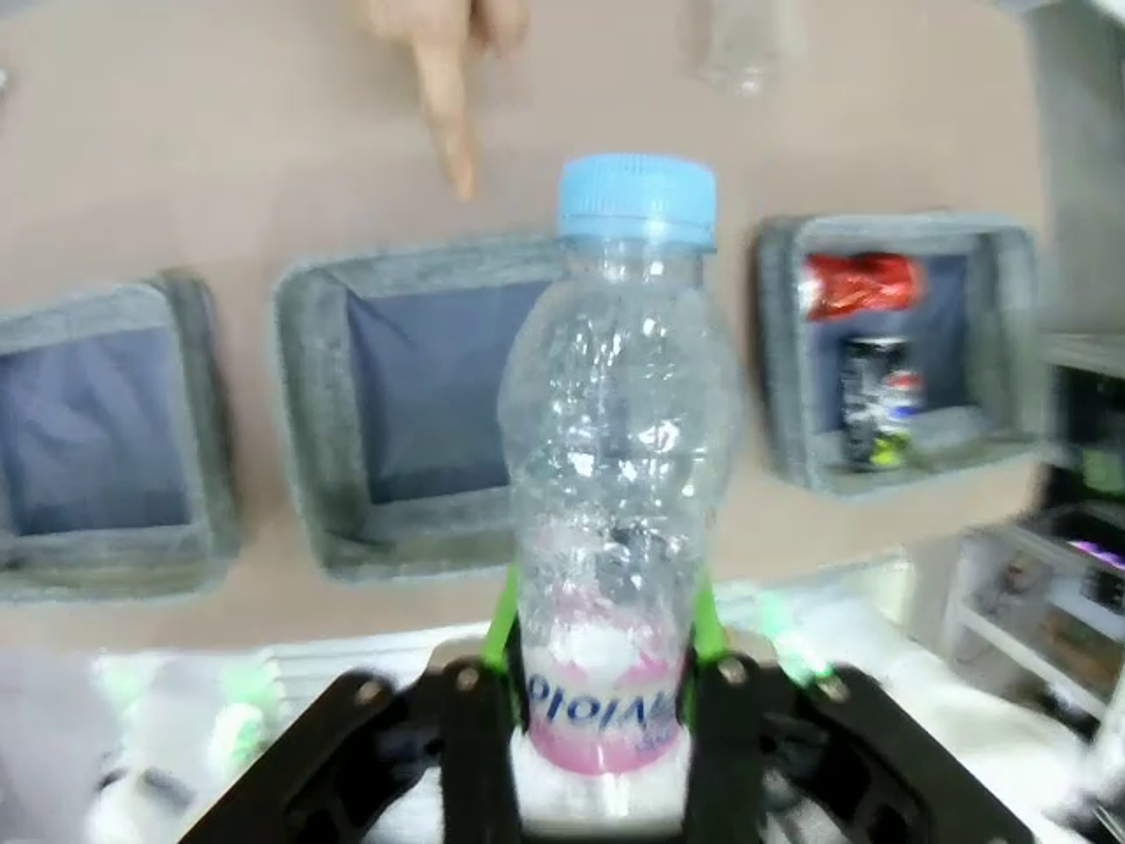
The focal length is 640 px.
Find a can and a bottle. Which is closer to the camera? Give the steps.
Can: at (881, 385), depth ≈ 50.1 cm
Bottle: at (623, 391), depth ≈ 10.6 cm
Comparison: 10.6 < 50.1
Closer: bottle
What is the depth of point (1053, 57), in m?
1.471
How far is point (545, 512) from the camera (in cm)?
11.4
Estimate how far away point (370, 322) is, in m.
0.443
